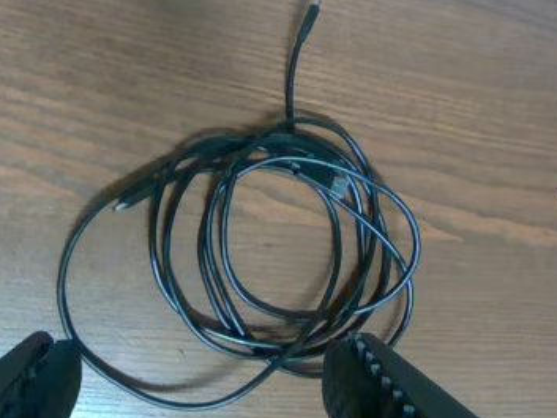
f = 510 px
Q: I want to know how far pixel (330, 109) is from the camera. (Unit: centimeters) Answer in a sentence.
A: Seen from the camera, pixel (330, 109) lies at a depth of 38.2 cm.
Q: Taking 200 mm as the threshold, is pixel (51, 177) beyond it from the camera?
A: Yes.
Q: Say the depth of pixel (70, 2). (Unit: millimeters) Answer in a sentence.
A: The z-distance from the camera to pixel (70, 2) is 309 mm.
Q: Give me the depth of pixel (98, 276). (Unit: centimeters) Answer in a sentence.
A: The distance between the lens and pixel (98, 276) is 30.7 cm.
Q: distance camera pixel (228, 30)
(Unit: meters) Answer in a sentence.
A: From the lens, pixel (228, 30) is about 0.353 m away.
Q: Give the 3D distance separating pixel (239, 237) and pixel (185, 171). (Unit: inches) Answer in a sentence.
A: As the crow flies, pixel (239, 237) to pixel (185, 171) is 2.3 in.
